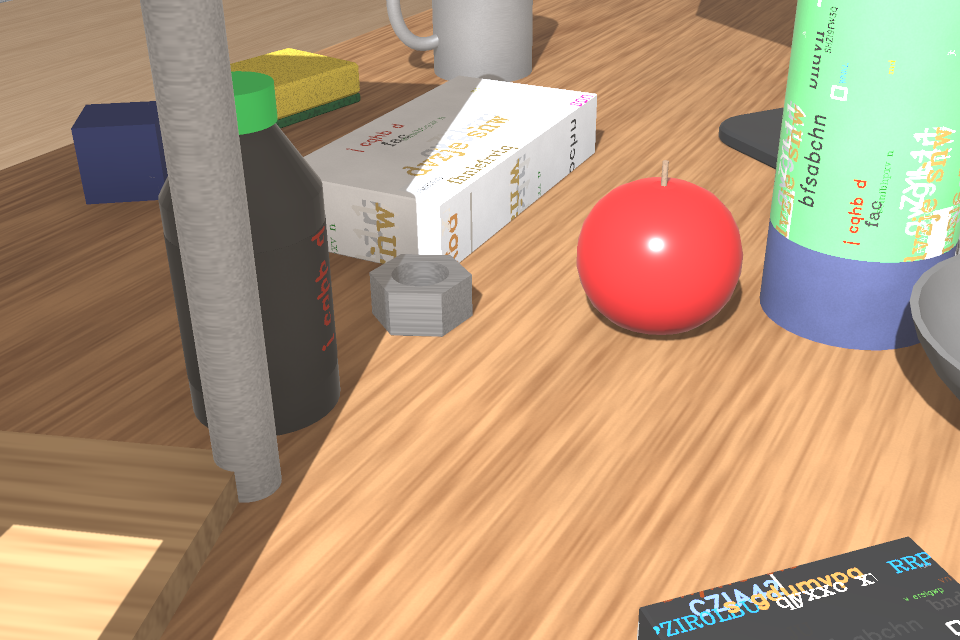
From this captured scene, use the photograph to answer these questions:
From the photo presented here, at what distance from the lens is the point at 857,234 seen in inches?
16.34

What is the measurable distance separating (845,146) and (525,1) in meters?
0.417

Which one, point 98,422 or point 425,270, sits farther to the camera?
point 425,270

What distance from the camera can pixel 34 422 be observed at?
0.397m

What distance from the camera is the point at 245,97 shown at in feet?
1.122

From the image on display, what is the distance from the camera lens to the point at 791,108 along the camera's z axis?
0.423m

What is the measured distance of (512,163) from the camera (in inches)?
21.40

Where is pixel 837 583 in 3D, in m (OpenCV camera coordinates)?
(0.093, 0.069, 0.278)

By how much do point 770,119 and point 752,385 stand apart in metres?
0.309

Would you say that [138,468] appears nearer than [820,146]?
Yes

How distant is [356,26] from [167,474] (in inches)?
134.36

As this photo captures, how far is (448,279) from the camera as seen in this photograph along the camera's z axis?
453 millimetres

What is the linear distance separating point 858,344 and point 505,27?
421 mm

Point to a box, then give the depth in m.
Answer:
[450, 167], 0.523 m

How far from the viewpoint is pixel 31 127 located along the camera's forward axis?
266.7cm

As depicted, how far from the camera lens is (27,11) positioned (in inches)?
151.34

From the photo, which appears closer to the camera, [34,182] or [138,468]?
[138,468]

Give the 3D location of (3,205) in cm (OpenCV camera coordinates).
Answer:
(-26.3, -6.3, 58.6)
